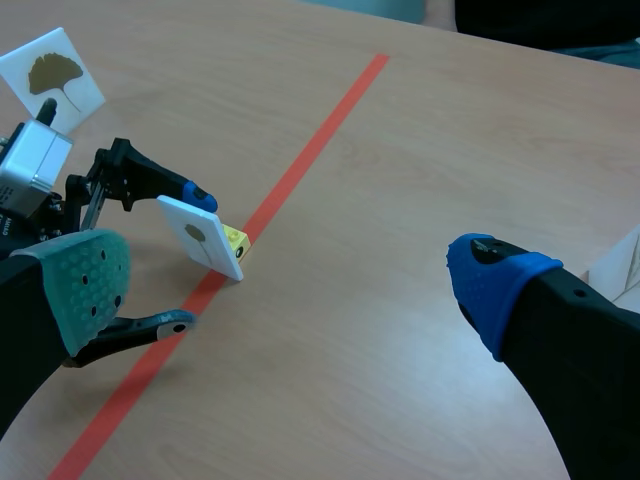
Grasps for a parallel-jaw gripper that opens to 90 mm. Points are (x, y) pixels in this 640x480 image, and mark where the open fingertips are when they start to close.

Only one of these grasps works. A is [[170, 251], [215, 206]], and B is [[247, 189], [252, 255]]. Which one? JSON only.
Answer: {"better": "A", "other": "misses"}

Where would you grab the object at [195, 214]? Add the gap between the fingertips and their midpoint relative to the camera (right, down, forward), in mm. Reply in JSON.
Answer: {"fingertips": [[168, 252], [226, 210]], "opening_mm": 58, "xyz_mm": [-105, -6, 321]}

